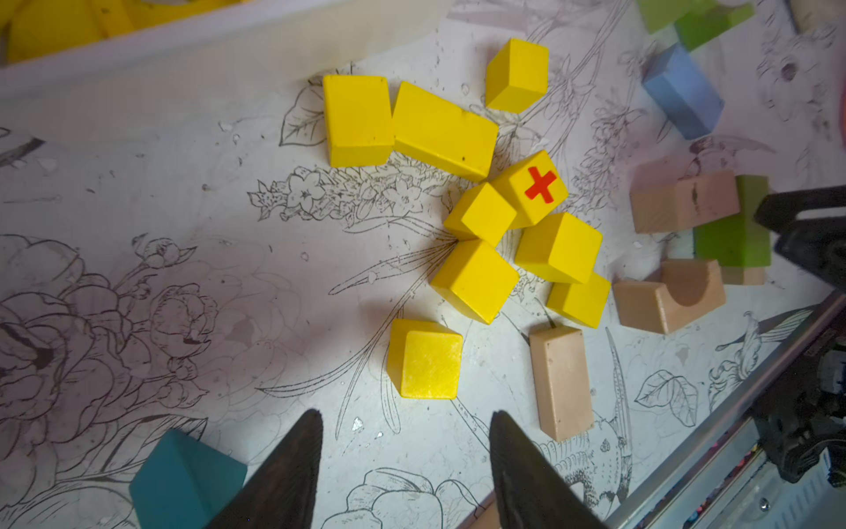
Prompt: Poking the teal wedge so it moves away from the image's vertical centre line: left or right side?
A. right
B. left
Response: A.

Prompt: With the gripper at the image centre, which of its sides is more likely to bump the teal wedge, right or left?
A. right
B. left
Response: B.

